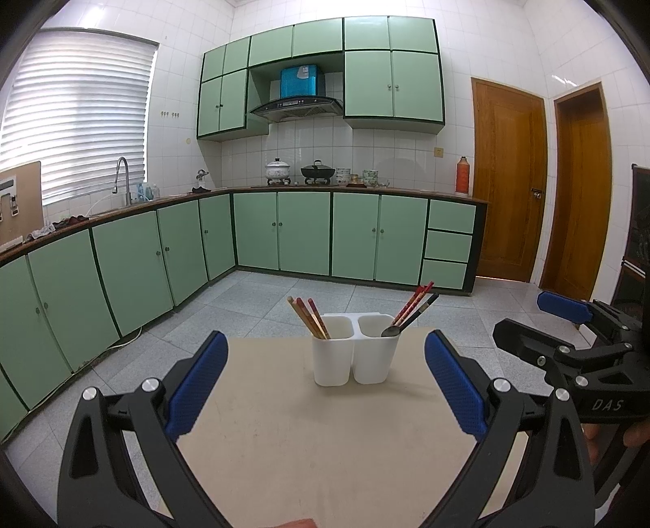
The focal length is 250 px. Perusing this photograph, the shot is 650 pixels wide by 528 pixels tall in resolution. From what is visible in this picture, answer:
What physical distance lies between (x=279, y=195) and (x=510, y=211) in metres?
2.226

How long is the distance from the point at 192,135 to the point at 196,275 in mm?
1508

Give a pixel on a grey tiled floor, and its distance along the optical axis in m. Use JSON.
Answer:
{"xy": [260, 300], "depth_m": 1.806}

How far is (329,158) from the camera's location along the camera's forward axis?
2.311 meters

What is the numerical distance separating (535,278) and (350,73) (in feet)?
8.968

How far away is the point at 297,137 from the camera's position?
231.9cm

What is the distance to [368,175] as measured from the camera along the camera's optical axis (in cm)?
183.9

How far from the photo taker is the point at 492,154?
71.88 inches

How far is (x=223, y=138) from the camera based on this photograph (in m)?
2.336

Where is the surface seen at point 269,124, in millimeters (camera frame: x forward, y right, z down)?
(2337, -623, -1527)

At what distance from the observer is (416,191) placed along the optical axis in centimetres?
172.2

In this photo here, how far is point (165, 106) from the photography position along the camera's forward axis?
1.598 metres

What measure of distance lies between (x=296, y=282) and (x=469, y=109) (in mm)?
2344

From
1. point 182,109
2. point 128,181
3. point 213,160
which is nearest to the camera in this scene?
point 128,181

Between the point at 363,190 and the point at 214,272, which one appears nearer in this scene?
the point at 363,190

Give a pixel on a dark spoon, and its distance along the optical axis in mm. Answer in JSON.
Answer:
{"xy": [392, 330], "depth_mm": 395}

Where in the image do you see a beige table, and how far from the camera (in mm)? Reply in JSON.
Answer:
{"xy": [325, 439], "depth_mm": 323}

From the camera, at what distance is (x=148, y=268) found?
1.293m

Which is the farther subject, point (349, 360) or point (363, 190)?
point (363, 190)

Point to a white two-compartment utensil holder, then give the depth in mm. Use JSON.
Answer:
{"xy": [354, 351], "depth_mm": 410}

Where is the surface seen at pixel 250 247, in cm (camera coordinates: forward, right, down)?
(225.8, -71.4, -17.6)
